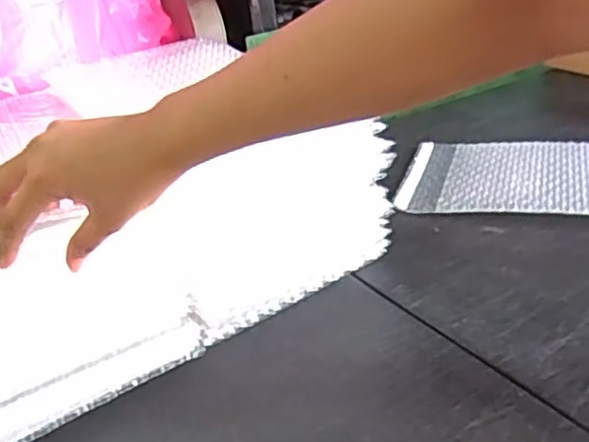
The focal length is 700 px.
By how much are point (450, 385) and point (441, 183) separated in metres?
0.324

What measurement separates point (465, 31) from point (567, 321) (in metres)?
0.292

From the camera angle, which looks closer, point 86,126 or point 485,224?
point 86,126

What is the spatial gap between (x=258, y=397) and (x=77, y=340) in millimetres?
133

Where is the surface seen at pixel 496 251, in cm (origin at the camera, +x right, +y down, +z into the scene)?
(17.8, 2.6, 62.7)

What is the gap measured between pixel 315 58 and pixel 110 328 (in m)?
0.259

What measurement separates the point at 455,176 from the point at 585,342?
29.8cm

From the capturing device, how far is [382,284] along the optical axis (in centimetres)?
59.2

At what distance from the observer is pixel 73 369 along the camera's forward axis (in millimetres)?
490

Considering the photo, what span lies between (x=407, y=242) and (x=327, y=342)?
0.162 metres

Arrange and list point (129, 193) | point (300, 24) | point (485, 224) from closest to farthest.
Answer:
point (300, 24) → point (129, 193) → point (485, 224)

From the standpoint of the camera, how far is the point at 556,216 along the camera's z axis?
0.663m

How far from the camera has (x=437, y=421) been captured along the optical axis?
1.468 feet

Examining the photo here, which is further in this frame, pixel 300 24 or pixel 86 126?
pixel 86 126

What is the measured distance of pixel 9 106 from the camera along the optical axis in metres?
0.668

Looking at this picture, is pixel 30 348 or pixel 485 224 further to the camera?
pixel 485 224

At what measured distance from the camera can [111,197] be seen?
41.8 centimetres

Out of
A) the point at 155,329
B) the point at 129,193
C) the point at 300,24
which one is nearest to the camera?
the point at 300,24

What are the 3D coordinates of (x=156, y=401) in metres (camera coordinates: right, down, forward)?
(-0.098, 0.127, 0.497)

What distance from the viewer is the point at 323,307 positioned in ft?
1.895

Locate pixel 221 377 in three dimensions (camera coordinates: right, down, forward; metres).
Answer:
(-0.053, 0.112, 0.509)

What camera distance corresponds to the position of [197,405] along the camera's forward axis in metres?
0.487

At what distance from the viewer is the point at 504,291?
56.7 centimetres
